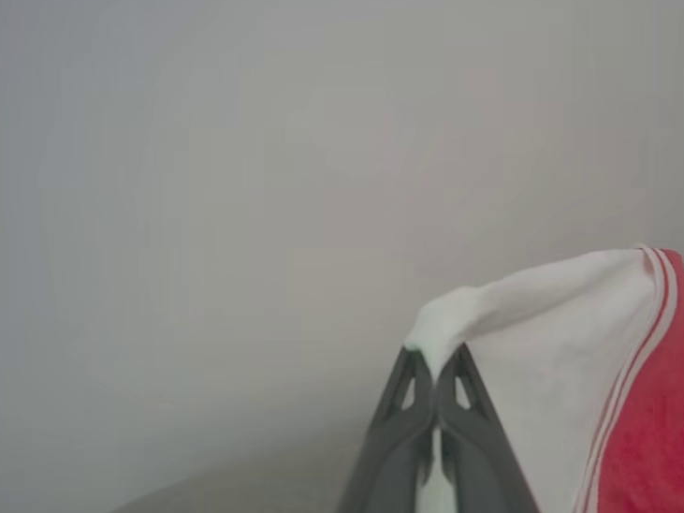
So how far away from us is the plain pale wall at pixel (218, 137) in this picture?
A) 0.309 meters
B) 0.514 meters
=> A
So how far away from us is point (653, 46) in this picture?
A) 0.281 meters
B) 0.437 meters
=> A
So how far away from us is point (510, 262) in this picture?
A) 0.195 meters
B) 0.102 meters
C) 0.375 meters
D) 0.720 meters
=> C
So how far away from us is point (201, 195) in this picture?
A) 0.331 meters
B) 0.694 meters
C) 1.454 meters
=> A
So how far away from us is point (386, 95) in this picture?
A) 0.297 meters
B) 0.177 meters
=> A
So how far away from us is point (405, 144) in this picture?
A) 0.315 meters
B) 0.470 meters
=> A
